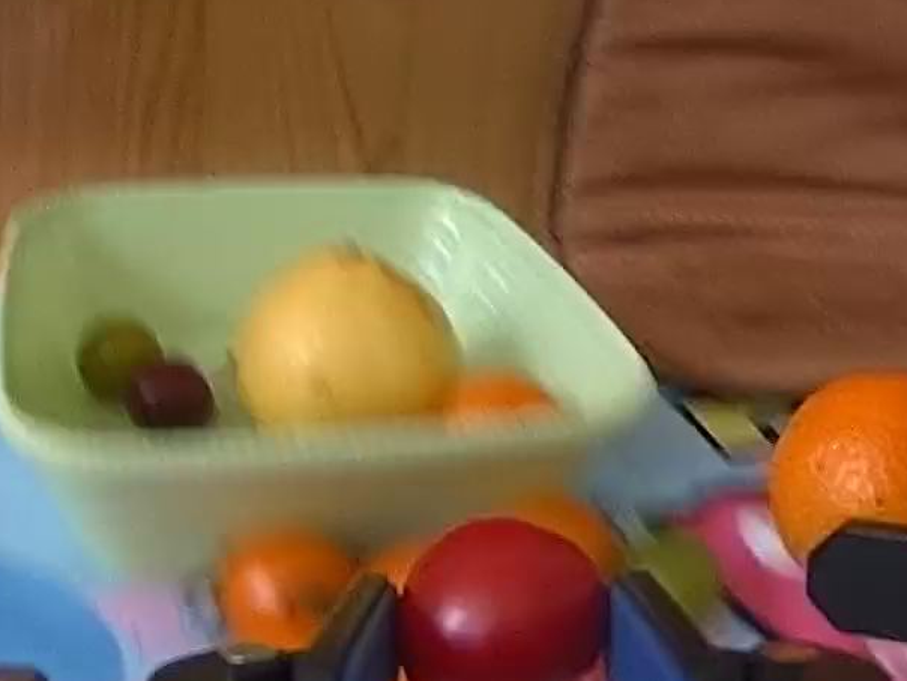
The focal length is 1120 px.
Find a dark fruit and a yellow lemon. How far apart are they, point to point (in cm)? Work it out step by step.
Dark fruit: at (170, 391), depth ≈ 32.1 cm
Yellow lemon: at (346, 354), depth ≈ 30.2 cm
Gap in the image plane ≈ 5.7 cm
Depth gap = 32.1 - 30.2 = 1.9 cm
Distance = sqrt(gap in the image plane^2 + depth gap^2) = sqrt(5.7^2 + 1.9^2) = 6.0 cm
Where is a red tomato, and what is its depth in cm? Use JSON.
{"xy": [500, 617], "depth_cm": 14.1}
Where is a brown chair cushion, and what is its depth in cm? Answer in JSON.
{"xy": [853, 105], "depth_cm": 53.0}
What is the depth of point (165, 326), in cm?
38.8
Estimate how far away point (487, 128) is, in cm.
49.9
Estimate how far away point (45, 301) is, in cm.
33.9
